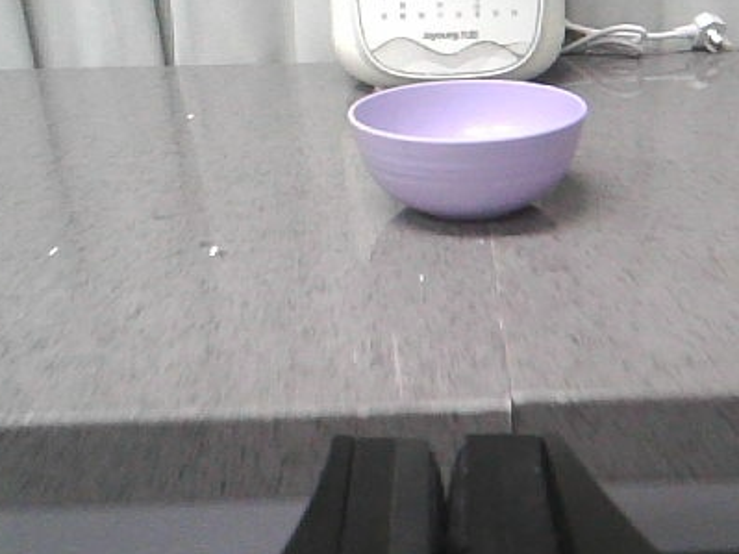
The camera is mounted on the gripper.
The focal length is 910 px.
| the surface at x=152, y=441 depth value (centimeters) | 35.7 |
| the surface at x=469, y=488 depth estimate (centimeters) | 10.4 |
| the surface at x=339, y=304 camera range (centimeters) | 42.7 |
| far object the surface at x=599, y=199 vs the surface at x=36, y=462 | surface at x=599, y=199 |
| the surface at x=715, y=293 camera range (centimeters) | 41.1 |
